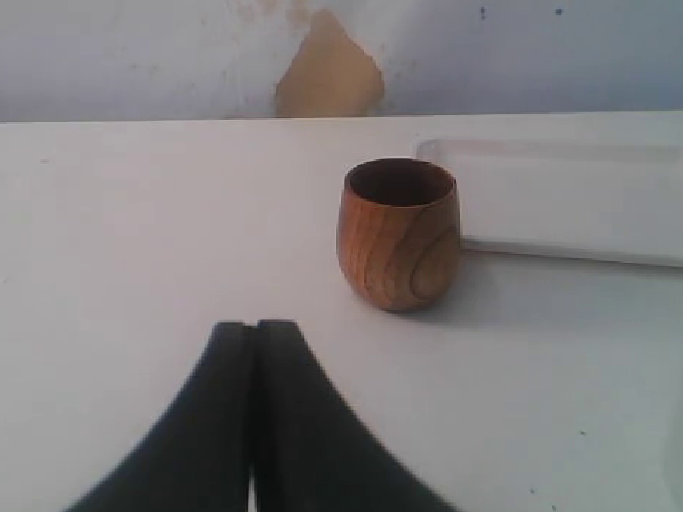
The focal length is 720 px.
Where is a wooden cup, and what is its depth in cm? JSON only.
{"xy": [400, 233], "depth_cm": 39.7}
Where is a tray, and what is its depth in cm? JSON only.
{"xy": [577, 202], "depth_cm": 53.2}
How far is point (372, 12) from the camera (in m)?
0.660
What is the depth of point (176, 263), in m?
0.493
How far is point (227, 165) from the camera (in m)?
0.622
